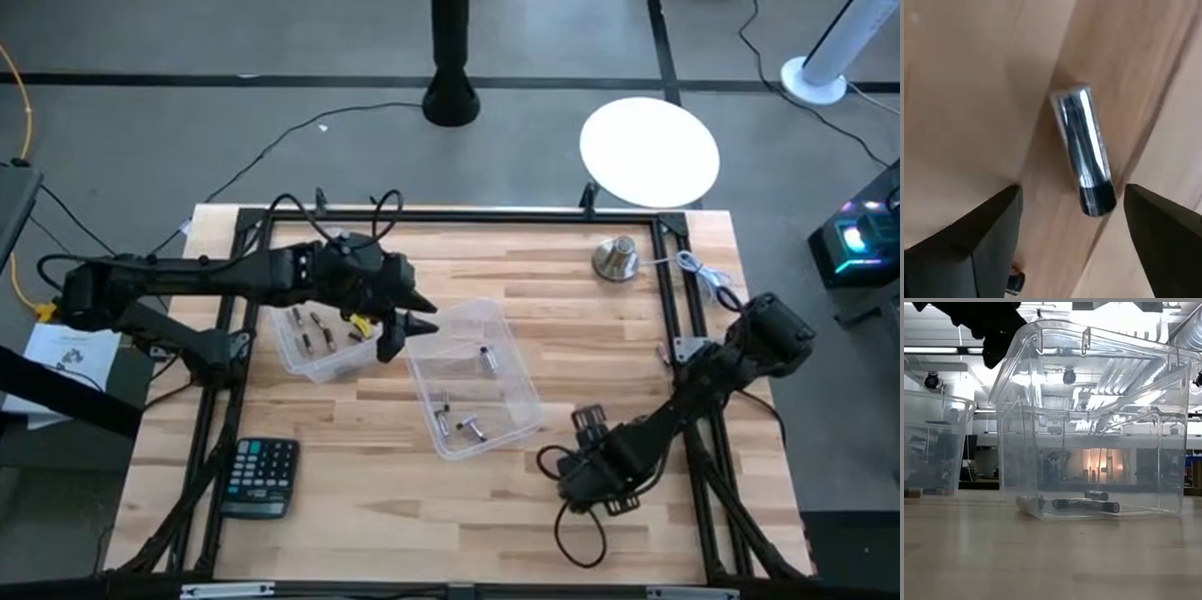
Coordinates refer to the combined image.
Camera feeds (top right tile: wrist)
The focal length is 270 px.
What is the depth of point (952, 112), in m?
0.088
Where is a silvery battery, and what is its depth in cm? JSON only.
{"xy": [1083, 161], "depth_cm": 9.1}
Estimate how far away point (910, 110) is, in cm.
8.7
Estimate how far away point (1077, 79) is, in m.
0.088
